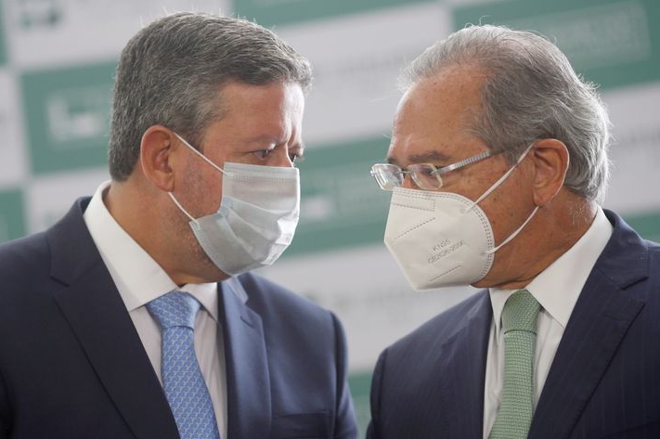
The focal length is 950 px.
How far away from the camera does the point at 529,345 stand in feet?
7.10

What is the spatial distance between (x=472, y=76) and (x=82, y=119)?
102 inches

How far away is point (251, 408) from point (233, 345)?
170mm

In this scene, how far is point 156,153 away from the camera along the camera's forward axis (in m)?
2.43

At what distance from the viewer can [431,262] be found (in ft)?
7.59

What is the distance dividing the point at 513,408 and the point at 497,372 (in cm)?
16

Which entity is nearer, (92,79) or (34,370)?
(34,370)

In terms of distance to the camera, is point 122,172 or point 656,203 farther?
point 656,203

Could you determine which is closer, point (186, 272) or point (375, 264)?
point (186, 272)

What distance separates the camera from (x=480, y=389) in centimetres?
222

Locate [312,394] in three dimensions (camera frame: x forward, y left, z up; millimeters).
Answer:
(2531, 47, -468)

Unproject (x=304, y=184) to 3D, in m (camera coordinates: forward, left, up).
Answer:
(4.22, 0.11, 0.16)

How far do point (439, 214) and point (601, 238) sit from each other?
0.39 m

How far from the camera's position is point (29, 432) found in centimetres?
212

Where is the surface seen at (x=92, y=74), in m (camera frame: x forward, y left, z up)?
(4.45, 1.11, 0.68)

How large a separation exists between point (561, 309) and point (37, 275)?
4.10 ft

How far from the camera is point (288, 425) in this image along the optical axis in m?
2.43

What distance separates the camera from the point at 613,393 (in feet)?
6.62

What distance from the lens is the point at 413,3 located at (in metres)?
4.21

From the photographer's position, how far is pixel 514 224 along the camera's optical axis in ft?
7.38

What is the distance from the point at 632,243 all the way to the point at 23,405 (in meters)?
1.45
